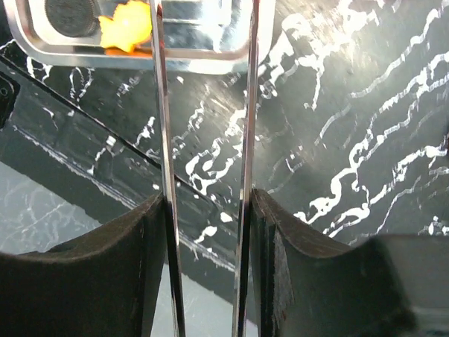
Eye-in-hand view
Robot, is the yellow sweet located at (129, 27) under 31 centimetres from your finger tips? Yes
